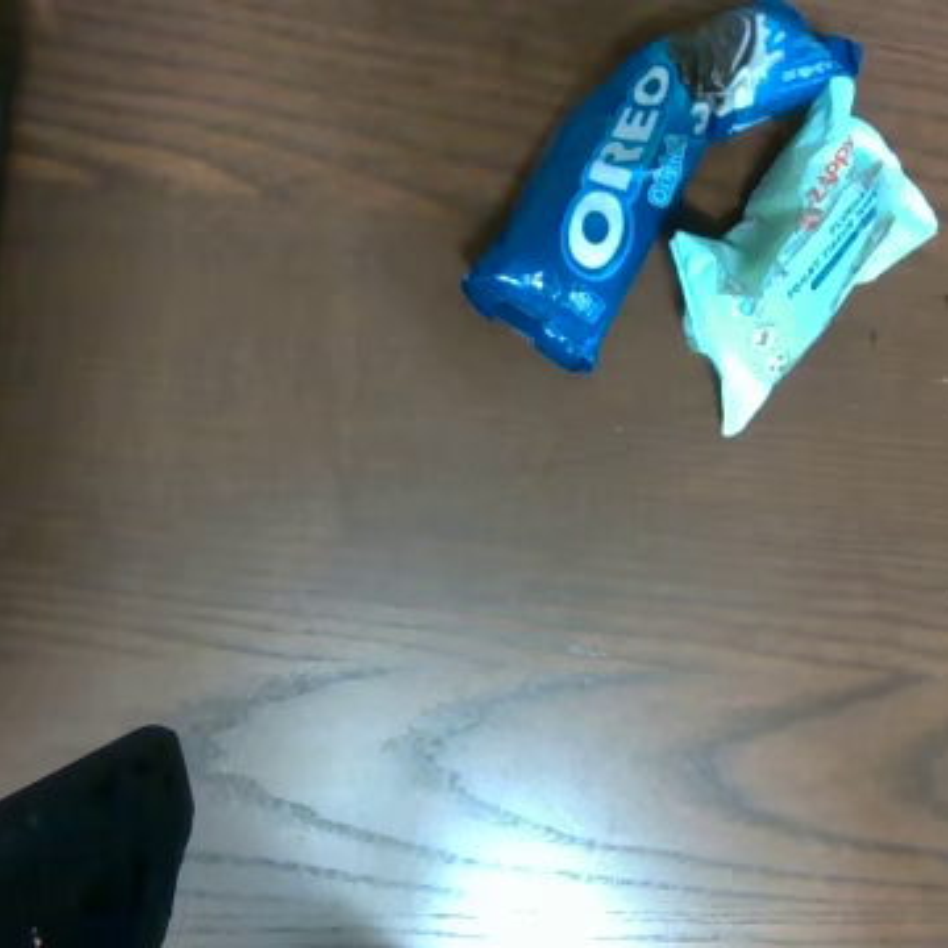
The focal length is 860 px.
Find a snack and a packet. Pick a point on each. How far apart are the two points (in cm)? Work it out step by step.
Snack: at (838, 214), depth ≈ 31.4 cm
Packet: at (738, 69), depth ≈ 31.4 cm
Offset in the image plane ≈ 6.5 cm
Depth offset = 31.4 - 31.4 = 0.0 cm
Distance = sqrt(offset in the image plane^2 + depth offset^2) = sqrt(6.5^2 + 0.0^2) = 6.5 cm
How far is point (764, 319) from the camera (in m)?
0.319
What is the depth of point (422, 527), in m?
0.339
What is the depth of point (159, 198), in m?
0.325
